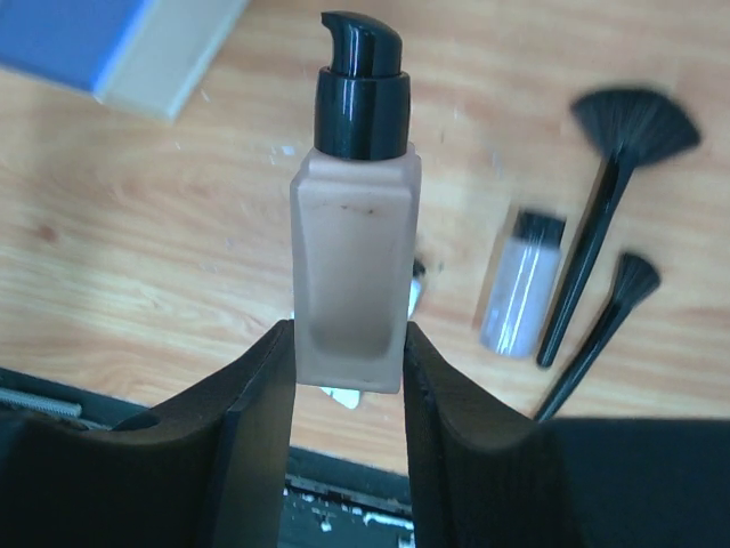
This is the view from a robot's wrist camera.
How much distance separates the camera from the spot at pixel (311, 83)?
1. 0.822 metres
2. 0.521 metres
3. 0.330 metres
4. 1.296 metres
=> 3.
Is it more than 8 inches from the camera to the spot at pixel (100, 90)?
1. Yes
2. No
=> 1.
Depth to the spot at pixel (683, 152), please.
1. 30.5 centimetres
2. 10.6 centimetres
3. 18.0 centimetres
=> 1.
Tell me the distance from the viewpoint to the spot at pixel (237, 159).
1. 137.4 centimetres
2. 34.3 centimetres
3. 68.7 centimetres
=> 2.
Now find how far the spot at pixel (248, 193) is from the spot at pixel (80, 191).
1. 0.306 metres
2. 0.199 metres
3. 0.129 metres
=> 3.
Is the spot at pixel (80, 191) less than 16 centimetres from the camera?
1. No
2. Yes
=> 1.
